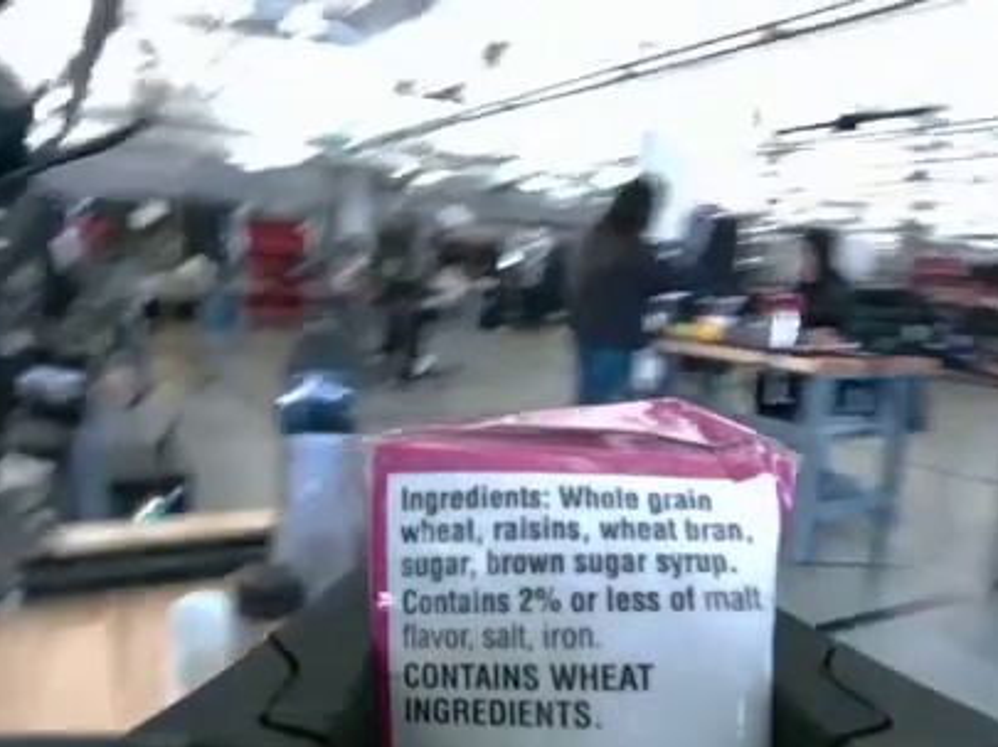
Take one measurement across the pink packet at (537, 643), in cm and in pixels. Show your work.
Actual span ≈ 3.6 cm
Edges: (375, 643), (770, 643)
Apparent span = 770 − 375 = 395 px
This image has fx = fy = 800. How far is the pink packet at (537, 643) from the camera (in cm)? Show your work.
Distance from the camera = focal length × actual span ÷ apparent span = 800 × 3.6 ÷ 395 = 7.3 cm
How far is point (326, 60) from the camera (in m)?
5.040
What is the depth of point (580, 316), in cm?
380.9
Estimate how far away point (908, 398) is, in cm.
347.9
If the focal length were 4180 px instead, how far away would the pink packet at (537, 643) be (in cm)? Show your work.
Distance from the camera = focal length × actual span ÷ apparent span = 4180 × 3.6 ÷ 395 = 38.1 cm
